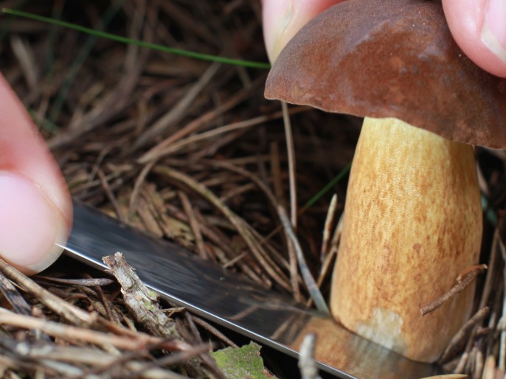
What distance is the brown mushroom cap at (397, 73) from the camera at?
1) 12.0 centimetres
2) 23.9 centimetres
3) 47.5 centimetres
1
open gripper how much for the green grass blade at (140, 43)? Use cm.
0.1 centimetres
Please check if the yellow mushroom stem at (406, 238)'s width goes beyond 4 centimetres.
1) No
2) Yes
1
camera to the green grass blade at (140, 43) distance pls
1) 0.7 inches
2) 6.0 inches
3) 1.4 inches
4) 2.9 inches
2
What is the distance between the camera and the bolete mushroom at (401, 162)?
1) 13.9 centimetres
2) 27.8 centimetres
1
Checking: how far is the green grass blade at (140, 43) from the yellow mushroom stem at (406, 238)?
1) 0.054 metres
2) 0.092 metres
1
